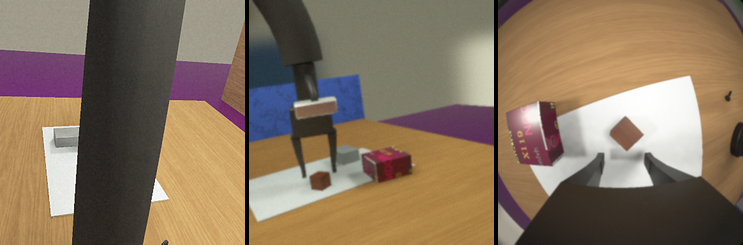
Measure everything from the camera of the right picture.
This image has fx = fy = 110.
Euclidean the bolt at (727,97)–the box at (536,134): 32.3cm
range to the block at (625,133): 11.6cm
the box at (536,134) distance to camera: 10.0cm
